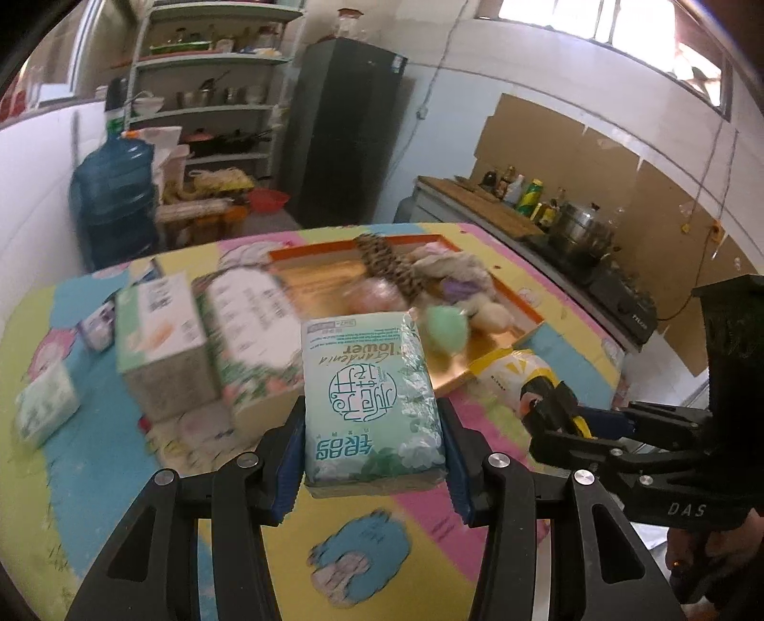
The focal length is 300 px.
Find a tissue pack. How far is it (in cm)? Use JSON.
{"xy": [372, 423], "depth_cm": 9.5}
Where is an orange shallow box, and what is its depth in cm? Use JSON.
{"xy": [314, 273], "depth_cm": 35.2}
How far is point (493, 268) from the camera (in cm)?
52.0
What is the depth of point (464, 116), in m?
1.467
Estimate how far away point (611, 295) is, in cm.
77.1
